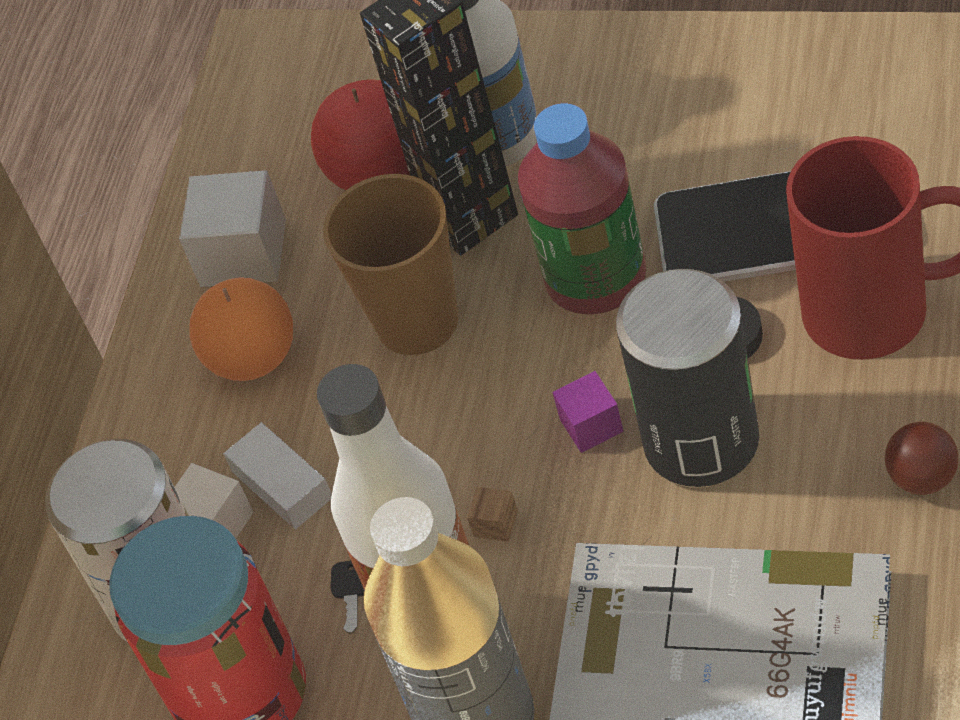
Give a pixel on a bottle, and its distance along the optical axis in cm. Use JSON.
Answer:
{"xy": [441, 622], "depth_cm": 113.5}

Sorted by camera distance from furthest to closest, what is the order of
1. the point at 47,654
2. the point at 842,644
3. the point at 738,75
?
the point at 738,75 → the point at 47,654 → the point at 842,644

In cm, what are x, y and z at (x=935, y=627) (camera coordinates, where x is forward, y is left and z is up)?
(125.9, -24.1, -14.1)

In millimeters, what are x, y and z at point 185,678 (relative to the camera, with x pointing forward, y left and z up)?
(1220, 151, -163)

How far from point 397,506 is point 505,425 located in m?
0.276

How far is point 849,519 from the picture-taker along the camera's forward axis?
51.48 inches

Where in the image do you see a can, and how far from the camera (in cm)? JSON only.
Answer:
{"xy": [689, 377], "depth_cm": 124.9}

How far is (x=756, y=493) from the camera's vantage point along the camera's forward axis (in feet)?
4.358

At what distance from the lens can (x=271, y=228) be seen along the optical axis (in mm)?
1476

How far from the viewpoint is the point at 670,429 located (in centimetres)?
129.1

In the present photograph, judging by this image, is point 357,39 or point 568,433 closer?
point 568,433

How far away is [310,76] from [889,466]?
20.01 inches

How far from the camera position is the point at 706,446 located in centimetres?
130.1

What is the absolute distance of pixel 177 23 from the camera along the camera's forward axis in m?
2.617

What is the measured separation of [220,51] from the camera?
63.59 inches

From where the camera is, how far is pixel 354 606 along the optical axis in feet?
4.361

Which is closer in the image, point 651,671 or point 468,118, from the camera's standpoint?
point 651,671

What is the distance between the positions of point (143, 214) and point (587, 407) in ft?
3.911

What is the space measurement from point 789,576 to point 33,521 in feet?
2.777
